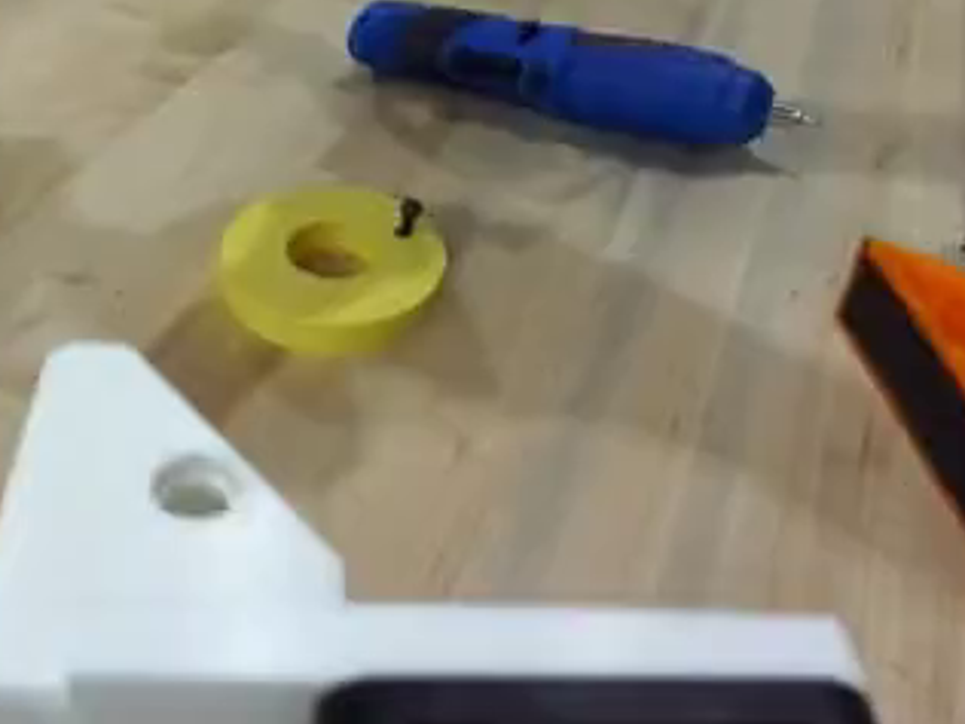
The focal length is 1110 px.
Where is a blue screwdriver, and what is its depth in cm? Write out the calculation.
Pixel: (627, 84)
Opposite edges: (353, 33), (809, 118)
Size in the image = √((809 - 353)² + (118 - 33)²) = 464 px
Actual size ≈ 23.2 cm
Distance = focal length × actual size / size in the image = 1110 × 23.2 / 464 = 55.5 cm
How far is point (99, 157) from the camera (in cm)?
50.9
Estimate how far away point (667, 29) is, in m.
0.636
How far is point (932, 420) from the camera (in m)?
0.185
